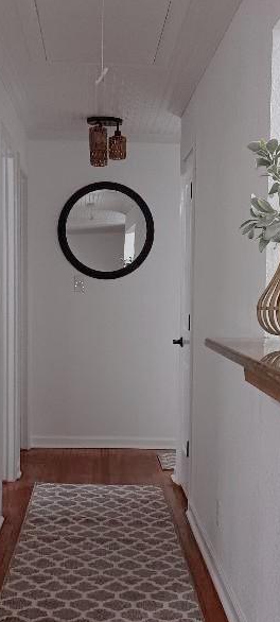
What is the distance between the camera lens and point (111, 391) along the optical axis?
21.8 feet

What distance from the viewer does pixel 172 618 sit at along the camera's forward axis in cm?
312

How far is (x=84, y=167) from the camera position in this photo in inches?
259

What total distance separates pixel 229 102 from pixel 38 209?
127 inches

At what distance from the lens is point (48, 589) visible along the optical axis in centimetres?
340

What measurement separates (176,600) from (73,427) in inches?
134

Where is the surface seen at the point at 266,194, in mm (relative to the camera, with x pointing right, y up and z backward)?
(395, 361, -2752)

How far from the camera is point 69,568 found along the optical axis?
3.65m

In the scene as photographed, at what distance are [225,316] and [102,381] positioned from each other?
320 cm

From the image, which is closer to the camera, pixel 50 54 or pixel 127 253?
pixel 50 54

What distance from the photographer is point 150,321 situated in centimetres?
664

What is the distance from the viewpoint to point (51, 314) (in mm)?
6593

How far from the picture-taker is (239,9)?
3311mm

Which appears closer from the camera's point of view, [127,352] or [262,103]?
[262,103]

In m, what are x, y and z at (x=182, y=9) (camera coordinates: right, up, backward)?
(0.17, 1.17, -3.48)

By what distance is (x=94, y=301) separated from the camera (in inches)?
261

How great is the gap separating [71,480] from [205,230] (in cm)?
197

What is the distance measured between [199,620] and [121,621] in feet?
0.92

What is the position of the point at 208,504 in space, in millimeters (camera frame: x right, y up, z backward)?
(310, -876, -3933)

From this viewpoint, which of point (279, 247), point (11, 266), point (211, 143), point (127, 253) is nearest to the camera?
point (279, 247)

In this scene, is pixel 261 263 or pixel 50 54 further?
pixel 50 54

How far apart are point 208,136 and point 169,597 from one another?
2133 millimetres

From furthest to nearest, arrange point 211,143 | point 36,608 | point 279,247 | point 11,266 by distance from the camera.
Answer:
point 11,266
point 211,143
point 36,608
point 279,247
